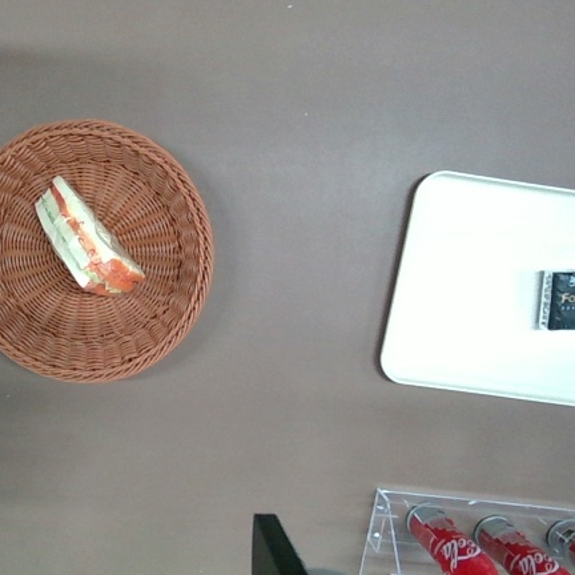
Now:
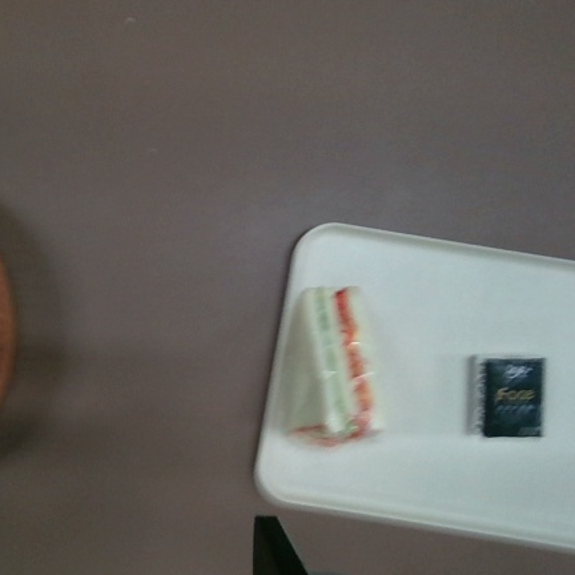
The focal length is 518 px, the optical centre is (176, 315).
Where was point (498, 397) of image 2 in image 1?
[562, 300]
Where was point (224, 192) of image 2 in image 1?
[361, 147]
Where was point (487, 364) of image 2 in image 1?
[553, 276]
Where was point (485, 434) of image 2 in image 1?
[548, 328]
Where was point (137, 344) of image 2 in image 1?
[292, 267]
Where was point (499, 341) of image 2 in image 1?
[563, 259]
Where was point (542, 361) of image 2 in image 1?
out of view
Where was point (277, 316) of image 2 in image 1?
[399, 243]
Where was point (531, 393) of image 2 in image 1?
out of view
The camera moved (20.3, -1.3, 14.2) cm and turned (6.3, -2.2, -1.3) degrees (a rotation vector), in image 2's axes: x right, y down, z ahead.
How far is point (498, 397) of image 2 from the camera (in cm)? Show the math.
Same point in image 1: (562, 300)
Lens distortion: small
Without the rotation = (562, 300) rotated by (-6.3, 2.2, 1.3) degrees = (595, 367)
Parallax in x = 595 - 498 = 97 px
Pixels from centre = 595 - 176 = 419 px
Depth = (focal length * move right - pixels from centre * move ahead) / parallax = (518 * 20.3 - 419 * 14.2) / 97 = (10515.4 - 5949.8) / 97 = 4565.6 / 97 = 47.1 cm
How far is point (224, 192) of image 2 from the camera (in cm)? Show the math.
Same point in image 1: (361, 147)
Lens distortion: small
Without the rotation = (361, 147) rotated by (-6.3, 2.2, 1.3) degrees = (381, 210)
Parallax in x = 381 - 224 = 157 px
Pixels from centre = 381 - 176 = 205 px
Depth = (focal length * move right - pixels from centre * move ahead) / parallax = (518 * 20.3 - 205 * 14.2) / 157 = (10515.4 - 2911) / 157 = 7604.4 / 157 = 48.4 cm
